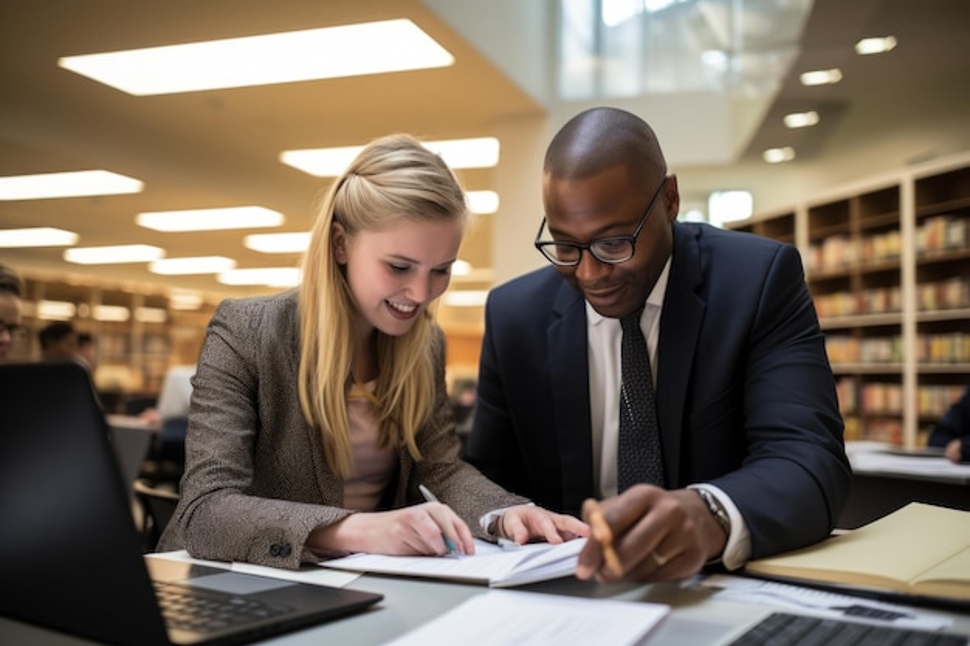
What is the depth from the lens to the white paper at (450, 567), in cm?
115.2
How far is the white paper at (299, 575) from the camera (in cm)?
119.0
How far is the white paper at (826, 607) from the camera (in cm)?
102.1
